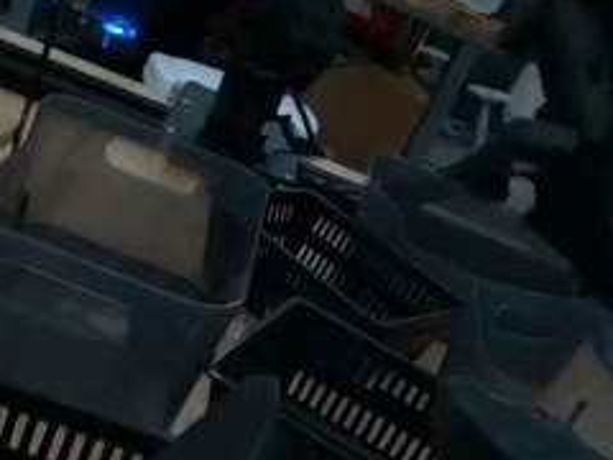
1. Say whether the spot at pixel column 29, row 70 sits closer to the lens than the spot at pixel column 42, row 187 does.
nope
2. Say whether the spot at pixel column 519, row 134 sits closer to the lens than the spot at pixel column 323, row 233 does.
yep
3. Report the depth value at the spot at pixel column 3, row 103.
66.6 cm
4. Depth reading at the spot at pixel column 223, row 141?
71.9 cm
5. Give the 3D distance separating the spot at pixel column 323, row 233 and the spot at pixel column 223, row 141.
14.7 cm
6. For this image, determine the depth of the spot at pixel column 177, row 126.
73.5 cm
